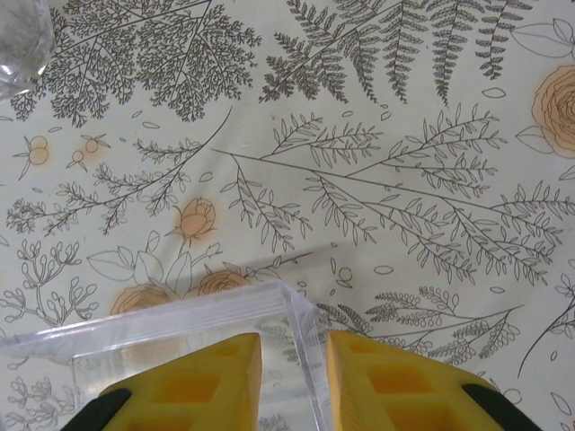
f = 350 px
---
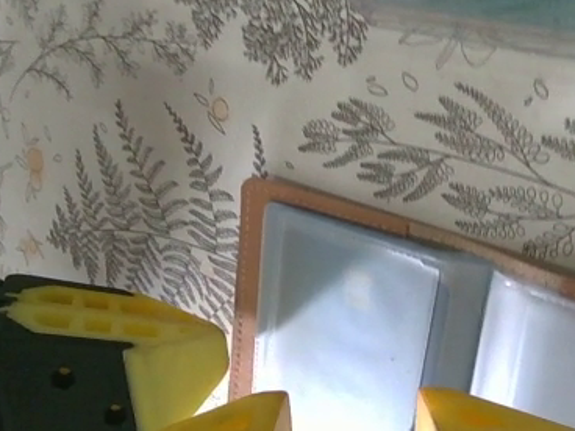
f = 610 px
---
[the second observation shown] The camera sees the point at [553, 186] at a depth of 0.137 m.
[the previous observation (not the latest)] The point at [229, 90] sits 0.168 m from the camera.
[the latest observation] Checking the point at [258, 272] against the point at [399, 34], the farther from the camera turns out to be the point at [258, 272].
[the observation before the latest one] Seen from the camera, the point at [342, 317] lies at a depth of 0.156 m.
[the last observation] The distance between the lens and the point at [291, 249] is 0.180 m.
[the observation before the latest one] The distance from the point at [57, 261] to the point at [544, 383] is 0.230 m.
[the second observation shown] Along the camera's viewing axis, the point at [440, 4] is 0.143 m out.
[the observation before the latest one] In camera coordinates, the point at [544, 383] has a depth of 0.144 m.
